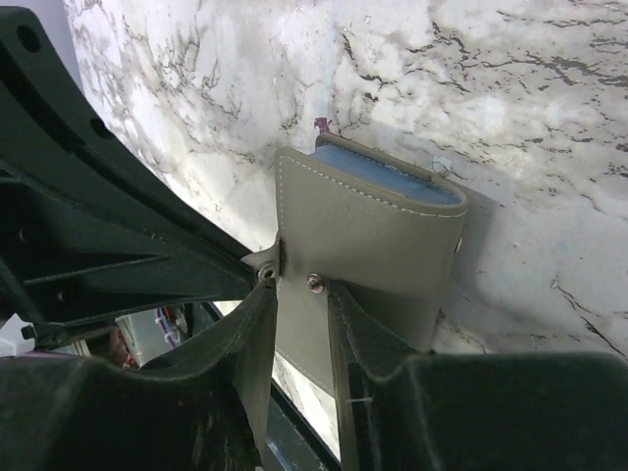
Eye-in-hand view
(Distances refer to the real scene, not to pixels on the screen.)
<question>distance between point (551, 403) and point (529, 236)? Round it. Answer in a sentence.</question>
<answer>Point (529, 236) lies at a distance from point (551, 403) of about 4 inches.</answer>
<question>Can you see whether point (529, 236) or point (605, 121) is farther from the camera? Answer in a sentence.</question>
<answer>Between point (529, 236) and point (605, 121), the greater distance from the camera belongs to point (529, 236).</answer>
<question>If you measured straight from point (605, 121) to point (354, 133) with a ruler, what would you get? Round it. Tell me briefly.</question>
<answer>The estimated distance from point (354, 133) to point (605, 121) is 3 inches.</answer>
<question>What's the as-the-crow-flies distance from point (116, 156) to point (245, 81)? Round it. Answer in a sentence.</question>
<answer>Measured point to point, point (116, 156) and point (245, 81) are 4 inches apart.</answer>
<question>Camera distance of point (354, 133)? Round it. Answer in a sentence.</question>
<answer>The estimated depth of point (354, 133) from the camera is 6 inches.</answer>
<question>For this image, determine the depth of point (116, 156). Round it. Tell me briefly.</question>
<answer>In camera coordinates, point (116, 156) has a depth of 5 inches.</answer>
